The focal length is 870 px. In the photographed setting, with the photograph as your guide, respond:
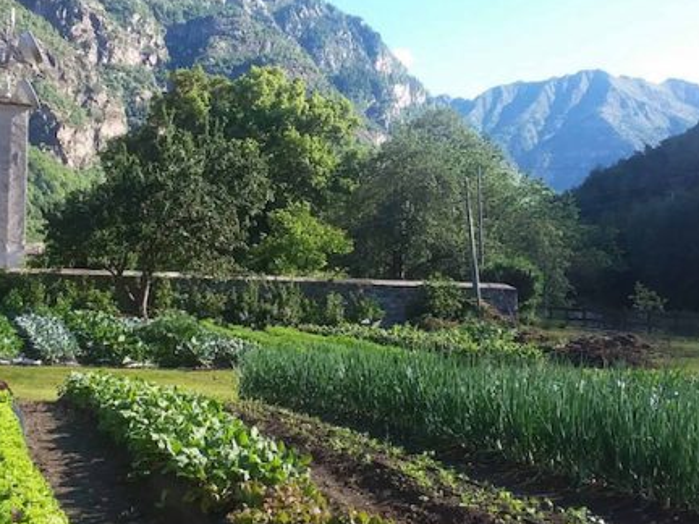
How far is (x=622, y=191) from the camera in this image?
68822 millimetres

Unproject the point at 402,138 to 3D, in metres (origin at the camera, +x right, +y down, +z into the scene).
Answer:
(2.76, -6.54, 45.79)

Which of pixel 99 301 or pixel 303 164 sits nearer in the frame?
pixel 99 301

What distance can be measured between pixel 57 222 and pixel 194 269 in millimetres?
4437

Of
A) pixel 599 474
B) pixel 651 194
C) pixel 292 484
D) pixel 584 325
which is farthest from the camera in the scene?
pixel 651 194

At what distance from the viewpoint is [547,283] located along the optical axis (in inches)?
1799

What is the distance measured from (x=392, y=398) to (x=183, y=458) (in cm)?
423

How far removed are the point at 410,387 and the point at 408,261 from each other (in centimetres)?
3105

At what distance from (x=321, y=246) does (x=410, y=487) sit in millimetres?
28868

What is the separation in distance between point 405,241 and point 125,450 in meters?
32.3

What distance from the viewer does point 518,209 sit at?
157ft

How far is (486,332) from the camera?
2689 cm

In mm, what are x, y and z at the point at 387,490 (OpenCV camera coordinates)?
(333, 2029, 7771)

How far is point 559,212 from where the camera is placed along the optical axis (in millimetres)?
50691

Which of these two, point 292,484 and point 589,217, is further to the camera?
point 589,217

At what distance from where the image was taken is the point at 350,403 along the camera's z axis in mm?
11820

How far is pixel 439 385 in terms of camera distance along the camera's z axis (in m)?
9.87

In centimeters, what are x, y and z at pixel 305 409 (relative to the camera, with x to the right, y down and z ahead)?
(-66, 219, 1289)

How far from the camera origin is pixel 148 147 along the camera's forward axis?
3405 cm

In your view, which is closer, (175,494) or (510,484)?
(175,494)

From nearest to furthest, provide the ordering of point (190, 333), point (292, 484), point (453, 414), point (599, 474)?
point (292, 484), point (599, 474), point (453, 414), point (190, 333)

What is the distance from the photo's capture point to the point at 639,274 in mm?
56637

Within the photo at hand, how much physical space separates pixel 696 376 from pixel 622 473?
546 cm
